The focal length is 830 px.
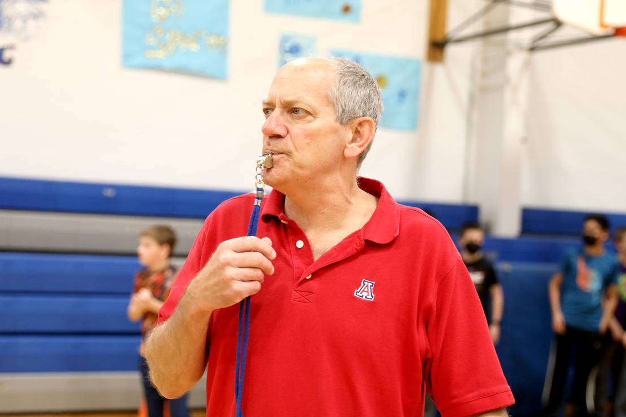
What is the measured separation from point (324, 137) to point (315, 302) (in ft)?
1.19

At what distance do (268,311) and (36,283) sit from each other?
188 inches

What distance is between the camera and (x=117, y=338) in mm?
6267

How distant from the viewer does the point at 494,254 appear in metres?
7.19

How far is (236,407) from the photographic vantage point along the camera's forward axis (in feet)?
5.55

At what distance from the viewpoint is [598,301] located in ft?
22.4

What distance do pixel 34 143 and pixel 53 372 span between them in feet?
5.99

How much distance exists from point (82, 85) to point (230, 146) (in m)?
1.34

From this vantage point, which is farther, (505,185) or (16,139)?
(505,185)

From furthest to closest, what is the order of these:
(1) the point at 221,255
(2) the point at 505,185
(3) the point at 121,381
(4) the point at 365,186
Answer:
(2) the point at 505,185, (3) the point at 121,381, (4) the point at 365,186, (1) the point at 221,255

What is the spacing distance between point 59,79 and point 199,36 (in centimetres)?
122

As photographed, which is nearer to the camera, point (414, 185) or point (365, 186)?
point (365, 186)

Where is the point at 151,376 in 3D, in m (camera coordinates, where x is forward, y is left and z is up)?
(1.82, 0.35, -0.37)

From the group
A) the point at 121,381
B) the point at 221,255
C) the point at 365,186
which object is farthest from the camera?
the point at 121,381

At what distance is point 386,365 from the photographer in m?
1.71

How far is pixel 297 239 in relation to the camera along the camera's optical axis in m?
1.82

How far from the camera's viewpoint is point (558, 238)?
8.41m

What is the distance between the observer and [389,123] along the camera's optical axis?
7.93 metres

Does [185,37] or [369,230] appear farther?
[185,37]

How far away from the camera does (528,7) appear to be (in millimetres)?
7769

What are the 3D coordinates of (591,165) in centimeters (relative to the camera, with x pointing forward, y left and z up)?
(887, -296, 46)

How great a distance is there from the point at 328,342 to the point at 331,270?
155mm

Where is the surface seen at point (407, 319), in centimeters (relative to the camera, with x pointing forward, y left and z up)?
(174, -20, -23)
